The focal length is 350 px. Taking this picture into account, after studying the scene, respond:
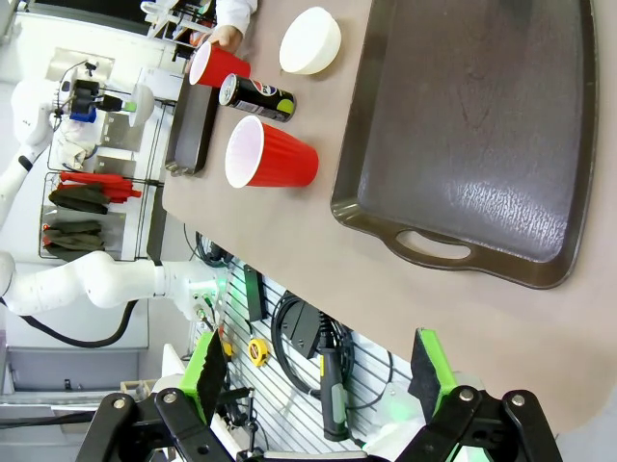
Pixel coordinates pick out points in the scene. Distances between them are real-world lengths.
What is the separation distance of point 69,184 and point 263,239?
3803 millimetres

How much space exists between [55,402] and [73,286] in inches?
170.30

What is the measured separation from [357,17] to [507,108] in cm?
29.1

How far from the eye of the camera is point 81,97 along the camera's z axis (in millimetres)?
690

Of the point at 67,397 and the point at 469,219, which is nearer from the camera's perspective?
the point at 469,219

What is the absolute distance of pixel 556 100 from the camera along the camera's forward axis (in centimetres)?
24.2

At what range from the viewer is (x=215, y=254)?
0.992m

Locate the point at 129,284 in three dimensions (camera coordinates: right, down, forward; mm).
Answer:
(-482, 123, 849)

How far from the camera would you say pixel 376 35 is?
39.6 cm

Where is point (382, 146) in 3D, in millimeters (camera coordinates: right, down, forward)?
(87, -110, 403)

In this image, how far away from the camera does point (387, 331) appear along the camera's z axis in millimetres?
385

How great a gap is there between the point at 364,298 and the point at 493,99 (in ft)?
0.881

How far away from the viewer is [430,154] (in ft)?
1.151

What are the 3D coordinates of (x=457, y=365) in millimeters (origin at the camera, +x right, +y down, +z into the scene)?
(148, 127, 313)

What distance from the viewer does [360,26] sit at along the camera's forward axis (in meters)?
0.443

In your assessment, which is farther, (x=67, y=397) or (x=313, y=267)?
(x=67, y=397)

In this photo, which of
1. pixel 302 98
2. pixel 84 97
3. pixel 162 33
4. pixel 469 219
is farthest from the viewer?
pixel 162 33

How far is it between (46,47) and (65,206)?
192.1 cm

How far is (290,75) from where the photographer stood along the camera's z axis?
0.567 m

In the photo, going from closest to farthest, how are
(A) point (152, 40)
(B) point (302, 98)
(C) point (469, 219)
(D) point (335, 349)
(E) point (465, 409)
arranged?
(E) point (465, 409) → (C) point (469, 219) → (B) point (302, 98) → (D) point (335, 349) → (A) point (152, 40)

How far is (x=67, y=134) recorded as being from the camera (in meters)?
3.136

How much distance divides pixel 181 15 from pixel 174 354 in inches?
108.78
